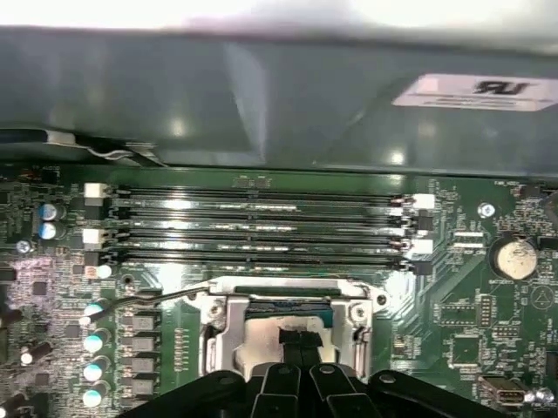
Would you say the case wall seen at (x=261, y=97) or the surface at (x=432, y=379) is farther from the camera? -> the surface at (x=432, y=379)
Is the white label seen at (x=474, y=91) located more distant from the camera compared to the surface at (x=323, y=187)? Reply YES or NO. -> NO
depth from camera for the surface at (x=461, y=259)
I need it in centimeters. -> Somewhere near 17.6 cm.
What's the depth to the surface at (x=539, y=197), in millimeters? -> 176 mm or so.
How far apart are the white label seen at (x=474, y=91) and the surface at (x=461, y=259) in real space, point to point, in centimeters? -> Around 13.6 cm, point to point.
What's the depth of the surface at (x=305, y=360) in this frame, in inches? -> Looks like 5.2 in.
